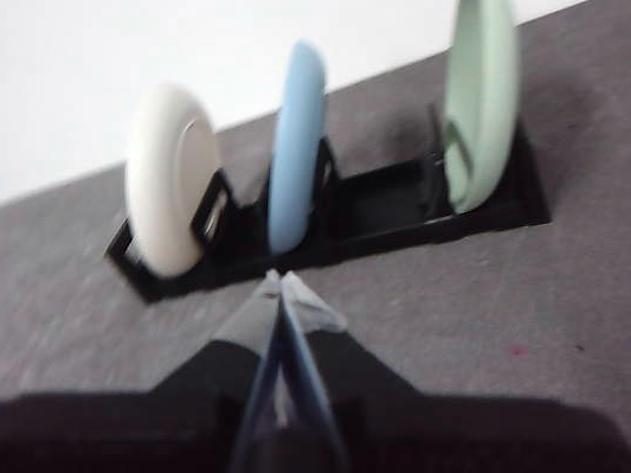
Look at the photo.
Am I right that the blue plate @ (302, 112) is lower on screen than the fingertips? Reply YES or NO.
NO.

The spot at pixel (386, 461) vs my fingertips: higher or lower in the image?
The spot at pixel (386, 461) is lower in the image.

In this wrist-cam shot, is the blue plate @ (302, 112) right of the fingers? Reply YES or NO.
YES

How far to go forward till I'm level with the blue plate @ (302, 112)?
Looks like 28 centimeters.

